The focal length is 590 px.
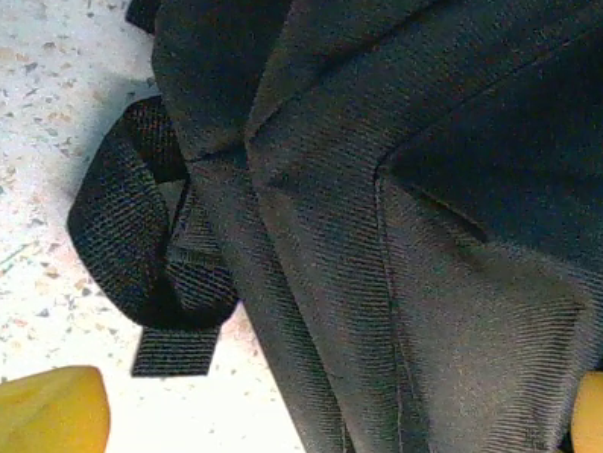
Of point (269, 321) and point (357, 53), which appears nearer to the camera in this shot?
point (357, 53)

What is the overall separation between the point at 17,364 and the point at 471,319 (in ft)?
0.402

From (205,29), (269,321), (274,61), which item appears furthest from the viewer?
(269,321)

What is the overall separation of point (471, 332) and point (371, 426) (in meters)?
0.044

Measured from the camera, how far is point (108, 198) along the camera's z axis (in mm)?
153

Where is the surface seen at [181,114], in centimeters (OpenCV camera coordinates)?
(-2.9, -2.7, 14.4)

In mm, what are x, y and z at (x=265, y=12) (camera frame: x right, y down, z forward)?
(-8, -48, 130)

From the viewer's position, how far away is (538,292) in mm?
133

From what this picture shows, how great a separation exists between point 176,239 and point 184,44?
0.175 feet

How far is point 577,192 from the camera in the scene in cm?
12.8

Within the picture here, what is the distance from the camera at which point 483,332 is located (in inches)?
5.80

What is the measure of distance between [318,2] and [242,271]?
0.081m

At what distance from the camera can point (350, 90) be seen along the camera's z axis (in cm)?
11.0

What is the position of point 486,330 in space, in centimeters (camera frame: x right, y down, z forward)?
(4.6, 2.6, 14.7)

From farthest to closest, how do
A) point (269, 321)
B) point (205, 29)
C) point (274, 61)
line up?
1. point (269, 321)
2. point (205, 29)
3. point (274, 61)

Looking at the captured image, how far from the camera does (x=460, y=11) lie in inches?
4.41

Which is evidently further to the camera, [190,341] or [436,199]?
[190,341]

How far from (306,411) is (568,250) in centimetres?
10.1

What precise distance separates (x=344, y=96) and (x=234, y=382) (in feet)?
0.421

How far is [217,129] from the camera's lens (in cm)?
14.1

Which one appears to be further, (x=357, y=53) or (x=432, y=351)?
(x=432, y=351)

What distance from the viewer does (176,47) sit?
13.8 centimetres

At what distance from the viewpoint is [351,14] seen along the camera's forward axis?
4.16 inches
